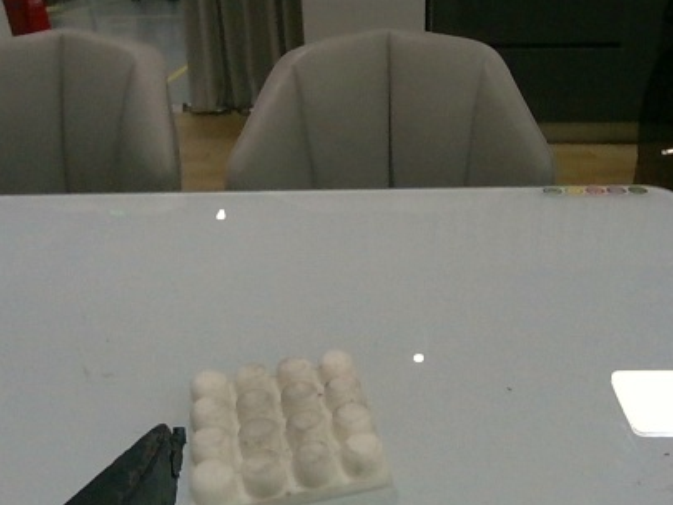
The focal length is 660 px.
- Determine the distance from the spot at (351, 259) to the spot at (314, 294).
1. 167 mm
2. 84 mm
3. 331 mm
4. 655 mm
- 2.
- Compute the depth of the spot at (487, 289) in camera coordinates.
1. 394 mm
2. 235 mm
3. 1106 mm
4. 660 mm
- 4.
- Give me the depth of the spot at (351, 259).
1. 731 mm
2. 338 mm
- 1.
- What's the depth of the spot at (316, 406) in this frame?
1. 115 mm
2. 188 mm
3. 502 mm
4. 307 mm
- 3.
- Which one's further back, the spot at (314, 294) or the spot at (640, 396)?
1. the spot at (314, 294)
2. the spot at (640, 396)
- 1.
- What's the spatial distance between the spot at (487, 289) and the spot at (299, 98)?
1. 159 mm
2. 276 mm
3. 479 mm
4. 833 mm
- 3.
